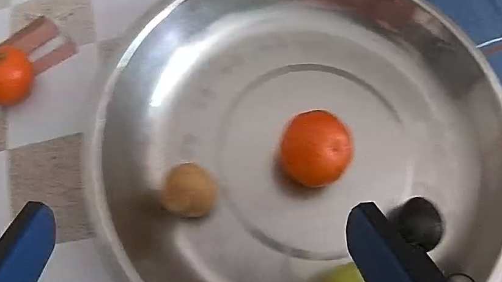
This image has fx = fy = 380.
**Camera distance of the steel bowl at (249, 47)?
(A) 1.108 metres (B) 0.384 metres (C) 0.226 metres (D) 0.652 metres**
C

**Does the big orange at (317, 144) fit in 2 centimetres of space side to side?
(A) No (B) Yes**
A

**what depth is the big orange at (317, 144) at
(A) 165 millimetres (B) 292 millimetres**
A

